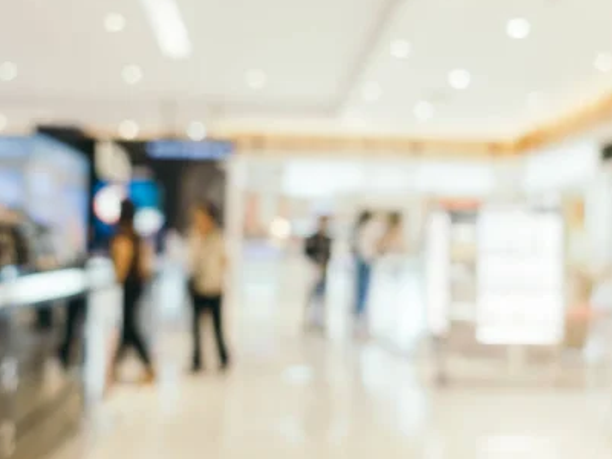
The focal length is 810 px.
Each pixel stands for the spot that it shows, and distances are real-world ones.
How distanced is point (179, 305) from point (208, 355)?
3.62m

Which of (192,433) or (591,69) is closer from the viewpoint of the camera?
(192,433)

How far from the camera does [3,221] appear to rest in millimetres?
3856

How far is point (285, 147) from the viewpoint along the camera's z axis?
1506 centimetres

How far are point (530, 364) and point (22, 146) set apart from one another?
5041 millimetres

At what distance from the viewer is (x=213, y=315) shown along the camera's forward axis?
23.1ft

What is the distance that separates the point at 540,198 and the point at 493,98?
349 cm

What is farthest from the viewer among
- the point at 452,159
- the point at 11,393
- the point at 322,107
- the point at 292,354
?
the point at 452,159

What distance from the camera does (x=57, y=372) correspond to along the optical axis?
440 centimetres

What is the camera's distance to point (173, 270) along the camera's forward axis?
39.4 ft

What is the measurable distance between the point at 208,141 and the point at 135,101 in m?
1.42

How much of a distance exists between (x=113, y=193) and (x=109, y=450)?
25.0 ft

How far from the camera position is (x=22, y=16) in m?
7.80

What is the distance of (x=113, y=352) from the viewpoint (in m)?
6.70

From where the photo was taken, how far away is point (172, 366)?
24.3ft

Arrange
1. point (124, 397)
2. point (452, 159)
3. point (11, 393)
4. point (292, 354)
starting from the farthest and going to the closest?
point (452, 159) → point (292, 354) → point (124, 397) → point (11, 393)

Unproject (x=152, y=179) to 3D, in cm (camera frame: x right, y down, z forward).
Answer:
(-244, -79, 1275)

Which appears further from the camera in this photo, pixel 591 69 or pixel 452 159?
pixel 452 159

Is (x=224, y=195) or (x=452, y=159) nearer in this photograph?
(x=224, y=195)

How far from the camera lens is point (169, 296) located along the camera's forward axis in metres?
11.8

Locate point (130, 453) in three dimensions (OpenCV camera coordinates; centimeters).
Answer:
(-92, 118, 424)

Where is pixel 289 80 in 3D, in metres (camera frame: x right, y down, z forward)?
(-0.21, -1.98, 10.68)

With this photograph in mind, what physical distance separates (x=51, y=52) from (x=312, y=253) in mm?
4194
